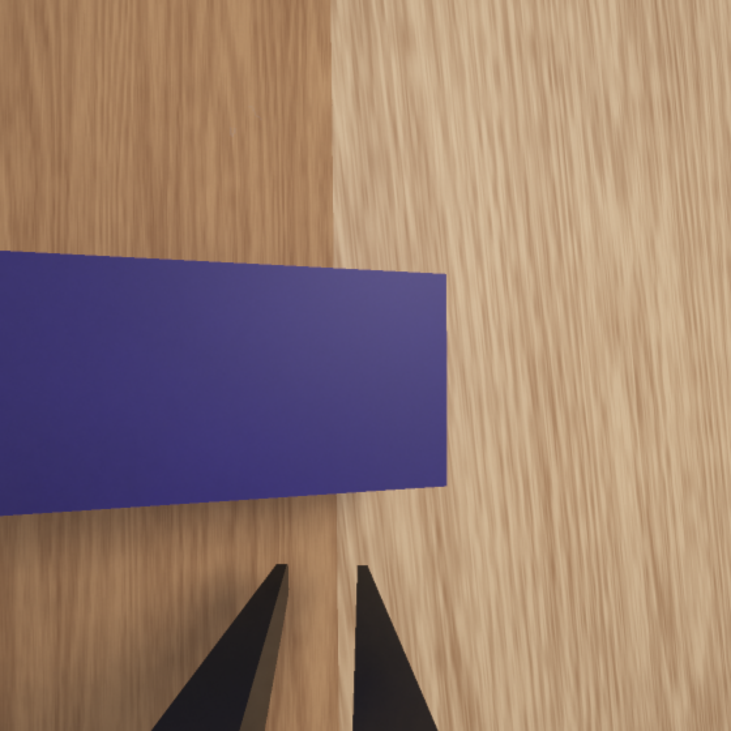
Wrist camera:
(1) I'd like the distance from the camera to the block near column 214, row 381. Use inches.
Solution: 4.3 in
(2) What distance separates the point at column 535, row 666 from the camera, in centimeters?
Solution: 18.1 cm
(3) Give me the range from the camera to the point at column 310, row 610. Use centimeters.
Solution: 16.0 cm
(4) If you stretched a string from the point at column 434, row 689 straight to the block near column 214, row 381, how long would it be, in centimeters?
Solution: 13.6 cm
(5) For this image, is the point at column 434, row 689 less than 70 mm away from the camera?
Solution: No
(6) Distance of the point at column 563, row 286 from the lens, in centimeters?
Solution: 18.6 cm
